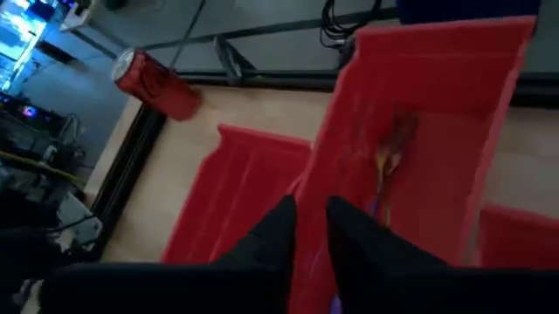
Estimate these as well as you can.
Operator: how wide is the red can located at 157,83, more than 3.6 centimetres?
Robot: yes
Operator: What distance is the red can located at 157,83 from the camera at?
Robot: It's about 16.0 inches away.
